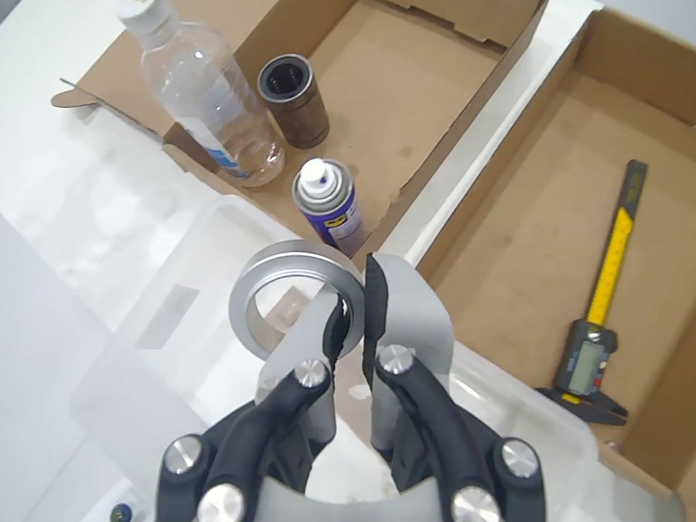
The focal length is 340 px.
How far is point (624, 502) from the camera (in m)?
0.247
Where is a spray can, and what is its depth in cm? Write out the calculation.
Location: (326, 208)
Edge pixels: (309, 223), (355, 189)
Apparent size = sqrt((355 - 309)^2 + (223 - 189)^2) = 57 px
True size: about 4.1 cm
Distance from the camera = focal length * true size / apparent size = 340 * 4.1 / 57 = 24.5 cm
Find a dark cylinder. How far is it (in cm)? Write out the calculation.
Location: (297, 99)
Edge pixels: (268, 110), (320, 94)
Apparent size = sqrt((320 - 268)^2 + (110 - 94)^2) = 54 px
True size: about 4.8 cm
Distance from the camera = focal length * true size / apparent size = 340 * 4.8 / 54 = 30.2 cm
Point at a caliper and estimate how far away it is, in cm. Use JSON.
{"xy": [608, 282], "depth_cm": 27.3}
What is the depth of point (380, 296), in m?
0.112
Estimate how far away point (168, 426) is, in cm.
28.0
